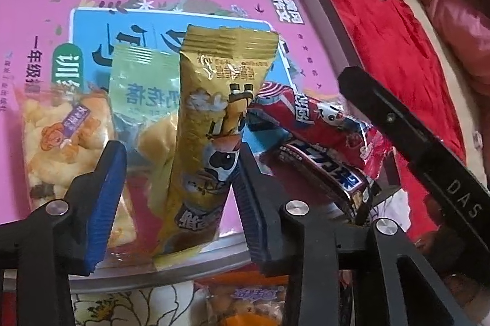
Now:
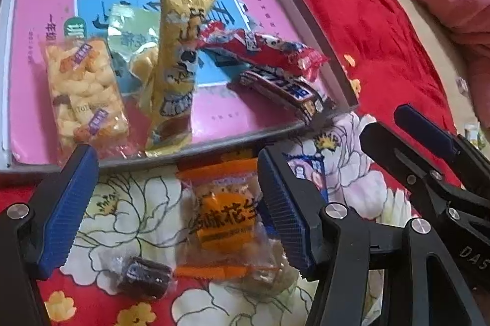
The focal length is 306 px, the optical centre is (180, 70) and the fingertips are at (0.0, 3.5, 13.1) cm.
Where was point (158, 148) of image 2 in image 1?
[171, 255]
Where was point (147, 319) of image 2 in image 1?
out of view
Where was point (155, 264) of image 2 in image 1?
out of view
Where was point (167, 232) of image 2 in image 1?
out of view
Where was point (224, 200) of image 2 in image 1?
[250, 323]
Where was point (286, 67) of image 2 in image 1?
[341, 149]
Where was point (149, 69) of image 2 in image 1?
[165, 151]
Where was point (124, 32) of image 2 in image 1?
[131, 86]
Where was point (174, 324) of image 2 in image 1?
out of view
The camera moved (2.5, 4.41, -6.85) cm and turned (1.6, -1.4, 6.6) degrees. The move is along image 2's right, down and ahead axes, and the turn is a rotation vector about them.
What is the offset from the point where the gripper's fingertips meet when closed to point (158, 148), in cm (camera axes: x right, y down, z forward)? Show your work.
In image 1: (171, 255)
Lens distortion: too large to triangulate
Estimated depth ≈ 19.9 cm
Right of the camera = (x − centre x) × depth ÷ focal length = (158 − 180) × 19.9 ÷ 306 = -1.4 cm
Down from the camera = (y − centre y) × depth ÷ focal length = (148 − 70) × 19.9 ÷ 306 = 5.1 cm
From the fingertips = (right, down, depth) − fingertips = (-1.4, 5.1, 19.9) − (0.0, 3.5, 13.1) = (-1.4, 1.6, 6.8) cm
Between the fingers? no
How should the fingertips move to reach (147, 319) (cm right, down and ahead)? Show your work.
In image 1: out of view, so can't triangulate
Estimated depth ≈ 14.5 cm
Right of the camera ≈ -2.1 cm
Down from the camera ≈ 15.7 cm
From the fingertips = (right, down, depth) − fingertips = (-2.1, 15.7, 14.5) − (0.0, 3.5, 13.1) = (-2.1, 12.2, 1.4) cm
Between the fingers? no
